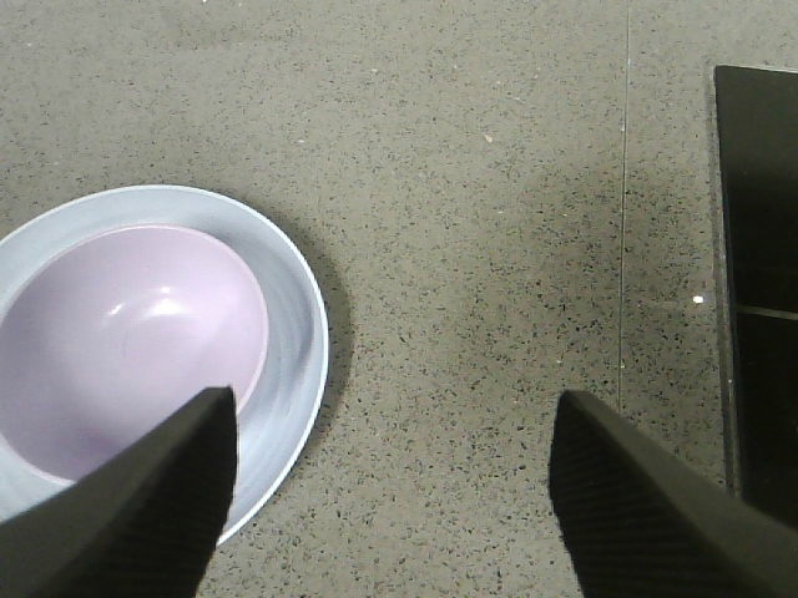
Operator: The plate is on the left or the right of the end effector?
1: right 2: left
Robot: 2: left
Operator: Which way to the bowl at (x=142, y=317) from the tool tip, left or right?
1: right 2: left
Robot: 2: left
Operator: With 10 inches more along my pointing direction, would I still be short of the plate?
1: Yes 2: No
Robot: 2: No
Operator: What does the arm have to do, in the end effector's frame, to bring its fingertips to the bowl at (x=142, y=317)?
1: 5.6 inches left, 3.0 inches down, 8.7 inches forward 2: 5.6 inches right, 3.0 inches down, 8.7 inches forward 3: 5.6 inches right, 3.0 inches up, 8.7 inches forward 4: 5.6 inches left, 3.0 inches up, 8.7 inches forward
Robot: 1: 5.6 inches left, 3.0 inches down, 8.7 inches forward
